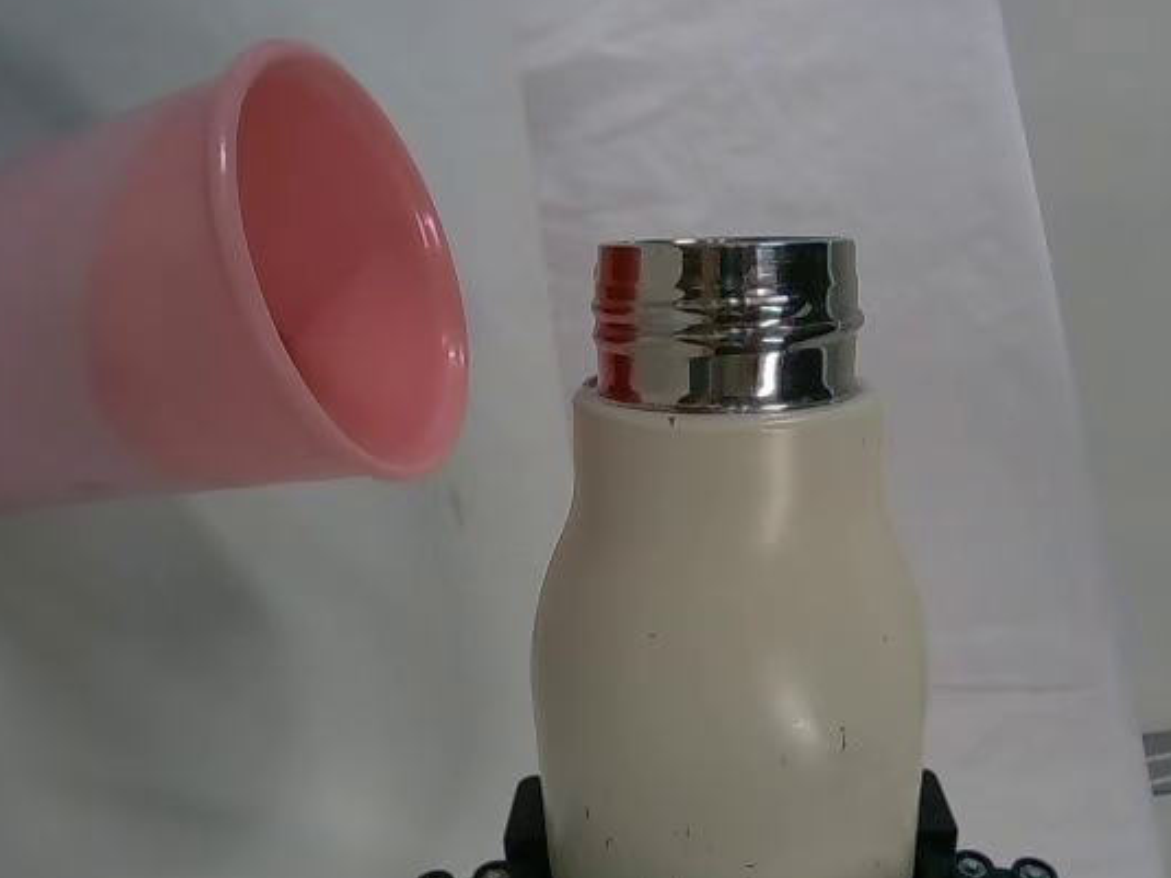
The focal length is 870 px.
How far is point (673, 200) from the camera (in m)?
0.572
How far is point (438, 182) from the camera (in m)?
0.382
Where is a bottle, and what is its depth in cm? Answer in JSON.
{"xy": [727, 651], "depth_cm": 12.0}
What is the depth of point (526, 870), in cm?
15.0
